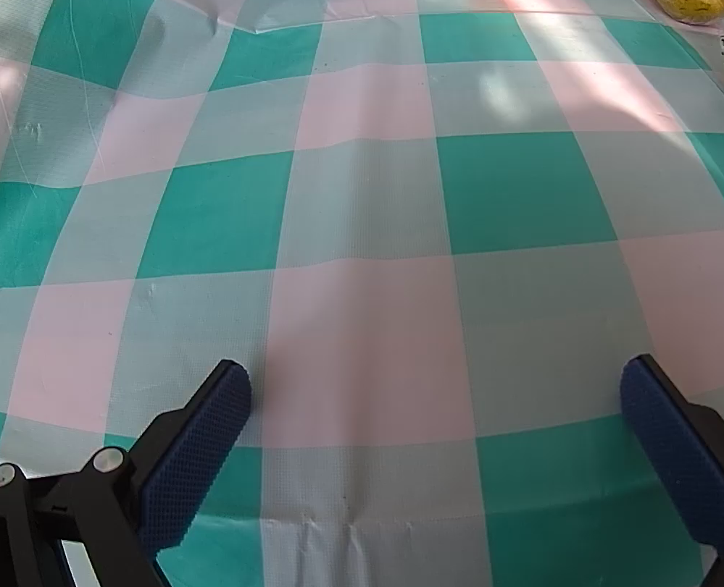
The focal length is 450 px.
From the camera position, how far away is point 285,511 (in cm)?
10.5

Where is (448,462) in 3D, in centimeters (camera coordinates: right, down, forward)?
(2.0, 4.3, 10.6)

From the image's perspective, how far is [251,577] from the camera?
0.316 ft

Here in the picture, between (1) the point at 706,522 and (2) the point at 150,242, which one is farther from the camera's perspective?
(2) the point at 150,242

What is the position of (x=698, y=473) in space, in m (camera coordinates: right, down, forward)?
(0.061, 0.037, 0.062)

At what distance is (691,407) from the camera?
2.89 inches

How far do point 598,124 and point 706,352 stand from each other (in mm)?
105

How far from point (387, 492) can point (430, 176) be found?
0.106 metres

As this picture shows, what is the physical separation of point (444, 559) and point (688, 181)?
159 mm

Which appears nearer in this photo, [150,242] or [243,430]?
[243,430]

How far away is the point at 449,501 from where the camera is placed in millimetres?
101

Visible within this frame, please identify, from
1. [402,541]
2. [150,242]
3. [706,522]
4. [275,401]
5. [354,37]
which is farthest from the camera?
[354,37]

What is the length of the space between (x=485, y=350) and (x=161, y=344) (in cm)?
10.0

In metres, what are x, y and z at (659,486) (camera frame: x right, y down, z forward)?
(0.074, 0.054, 0.090)

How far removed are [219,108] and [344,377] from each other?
14.7 cm

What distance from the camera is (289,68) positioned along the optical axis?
205mm

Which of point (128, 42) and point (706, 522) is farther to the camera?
point (128, 42)

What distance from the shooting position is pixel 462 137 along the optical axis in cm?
16.1

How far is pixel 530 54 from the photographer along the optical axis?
0.618 feet

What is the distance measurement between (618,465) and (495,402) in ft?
0.124

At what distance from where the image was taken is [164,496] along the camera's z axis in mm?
74

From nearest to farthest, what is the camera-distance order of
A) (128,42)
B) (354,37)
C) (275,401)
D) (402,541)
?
1. (402,541)
2. (275,401)
3. (128,42)
4. (354,37)

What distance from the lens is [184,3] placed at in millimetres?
193
